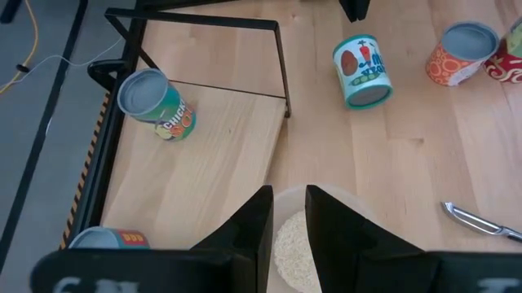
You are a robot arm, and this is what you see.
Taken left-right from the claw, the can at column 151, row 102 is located 5.6 inches left.
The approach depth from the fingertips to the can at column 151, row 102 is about 8.4 inches.
